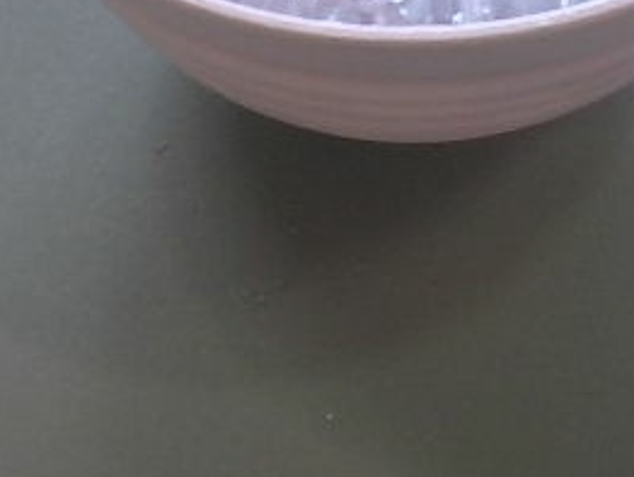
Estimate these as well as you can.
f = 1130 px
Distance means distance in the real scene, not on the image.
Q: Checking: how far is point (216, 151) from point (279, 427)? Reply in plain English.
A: Best guess: 78 mm.
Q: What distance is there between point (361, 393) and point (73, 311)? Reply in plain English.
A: Around 76 mm, point to point.
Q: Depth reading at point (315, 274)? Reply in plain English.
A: 281 mm.
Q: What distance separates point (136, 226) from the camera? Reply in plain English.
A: Its depth is about 292 mm.
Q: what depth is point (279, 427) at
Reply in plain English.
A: About 265 mm.
